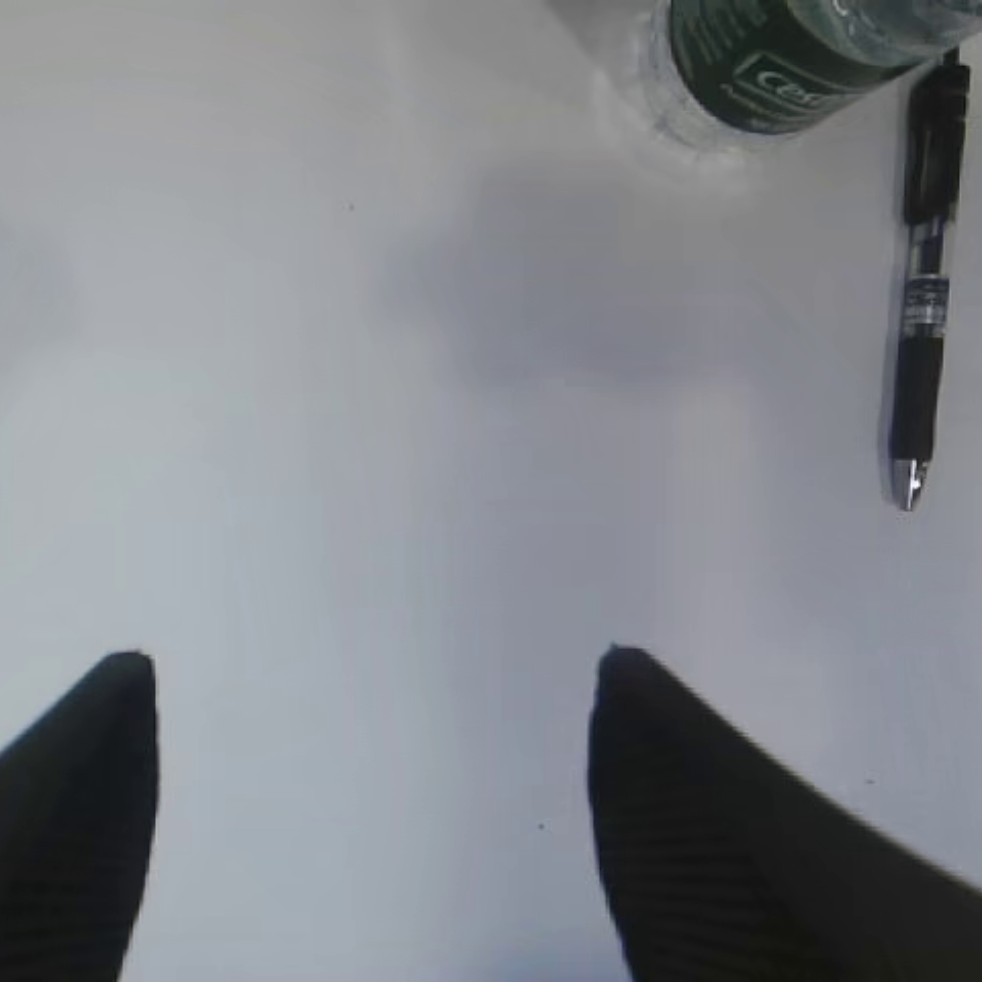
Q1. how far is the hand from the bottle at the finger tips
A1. Straight-line range from the fingertips to the bottle: 21.7 centimeters.

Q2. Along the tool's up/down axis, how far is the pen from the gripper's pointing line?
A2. In the wrist view, the vertical jog that puts the tool tip in line with the pen is 6.5 centimeters up.

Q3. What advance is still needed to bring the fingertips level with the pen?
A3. Measured along the approach axis, the fingertips are short of the pen by 23.3 centimeters.

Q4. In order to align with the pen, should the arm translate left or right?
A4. In this image, the pen sits on the gripper's right.

